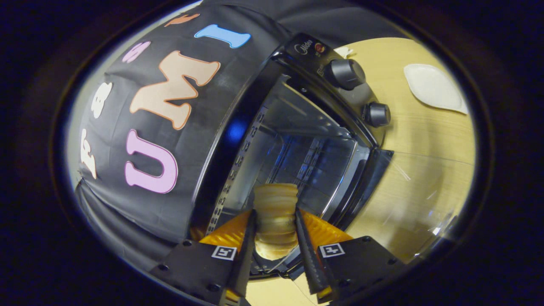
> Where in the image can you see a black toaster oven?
(297,55)
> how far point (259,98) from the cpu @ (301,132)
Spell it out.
cpu not visible
